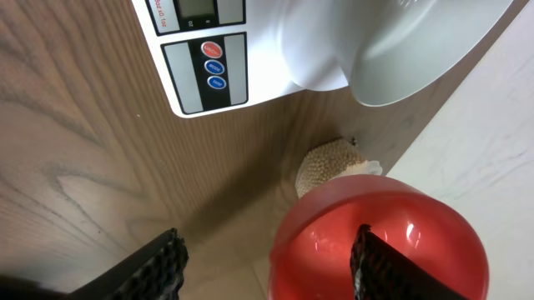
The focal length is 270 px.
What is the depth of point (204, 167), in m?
0.328
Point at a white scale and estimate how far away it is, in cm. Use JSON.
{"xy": [244, 51], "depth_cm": 19.1}
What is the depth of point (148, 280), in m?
0.074
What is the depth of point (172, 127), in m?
0.250
